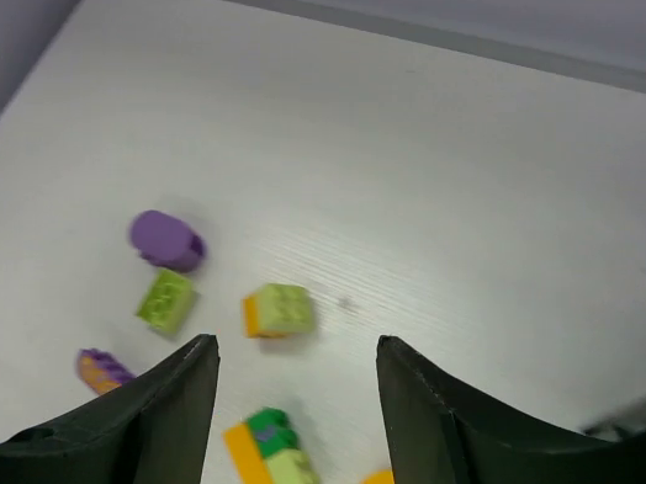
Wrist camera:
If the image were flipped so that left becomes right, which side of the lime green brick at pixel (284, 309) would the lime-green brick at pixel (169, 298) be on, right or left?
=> right
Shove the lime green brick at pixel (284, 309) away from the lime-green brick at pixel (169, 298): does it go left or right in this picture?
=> right
